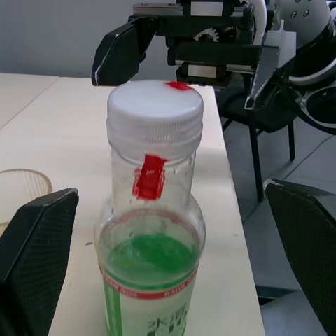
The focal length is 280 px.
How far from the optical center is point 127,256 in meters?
0.138

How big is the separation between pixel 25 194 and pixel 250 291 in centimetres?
22.2

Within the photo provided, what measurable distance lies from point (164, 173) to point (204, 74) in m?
0.106

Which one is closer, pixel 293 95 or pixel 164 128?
pixel 164 128

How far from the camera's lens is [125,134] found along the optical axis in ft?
0.335

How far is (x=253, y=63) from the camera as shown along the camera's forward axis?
173 millimetres

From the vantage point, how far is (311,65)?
0.946 ft

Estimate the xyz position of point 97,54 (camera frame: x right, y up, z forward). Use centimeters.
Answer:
(-3.7, 6.0, 14.2)

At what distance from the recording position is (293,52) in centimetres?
16.9

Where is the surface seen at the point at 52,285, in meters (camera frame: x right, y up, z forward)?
(-0.031, -0.031, 0.071)

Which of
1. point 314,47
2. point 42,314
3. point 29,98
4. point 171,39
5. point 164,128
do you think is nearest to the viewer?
point 42,314

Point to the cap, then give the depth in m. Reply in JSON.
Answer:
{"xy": [154, 106], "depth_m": 0.102}

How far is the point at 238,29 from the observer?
171 mm

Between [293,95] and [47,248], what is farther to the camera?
[293,95]

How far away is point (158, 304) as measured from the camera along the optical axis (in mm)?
151

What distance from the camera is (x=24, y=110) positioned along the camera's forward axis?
51.9 cm

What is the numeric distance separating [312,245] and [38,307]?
73 mm

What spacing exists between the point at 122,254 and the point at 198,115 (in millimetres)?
79
